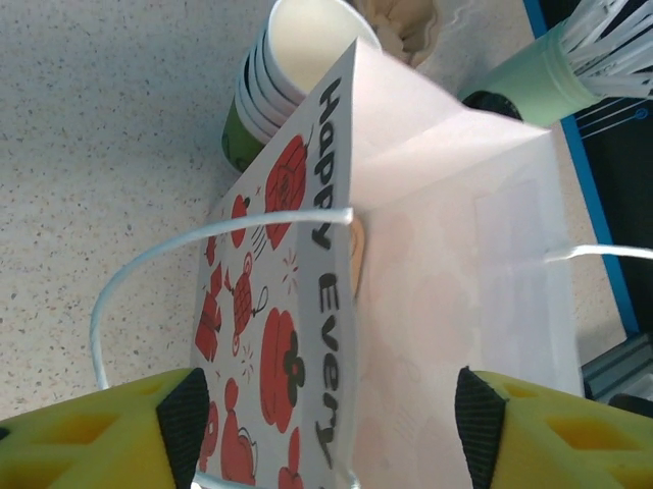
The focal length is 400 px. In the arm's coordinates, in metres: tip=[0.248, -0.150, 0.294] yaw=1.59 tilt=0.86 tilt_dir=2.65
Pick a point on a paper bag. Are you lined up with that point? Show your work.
Paper bag: pixel (330, 396)
Going straight down, the gripper lands at: (168, 356)
Error right in the picture ~ 0.020 m
Error up in the picture ~ -0.006 m
Picture right, in the arm's axes = (cos(yaw), sin(yaw)) = (cos(1.59), sin(1.59)) = (-0.019, 1.000)
Picture up, in the arm's axes = (-sin(yaw), cos(yaw)) = (-1.000, -0.019)
Move = error right * picture right + error up * picture up = 0.020 * (-0.019, 1.000) + (-0.006) * (-1.000, -0.019) = (0.006, 0.020) m
New position = tip + move = (0.248, -0.150) + (0.006, 0.020) = (0.254, -0.130) m
Length of the move = sqrt(0.006**2 + 0.020**2) = 0.021 m
Lined up (within 0.02 m)? 0.021 >= 0.02, so no
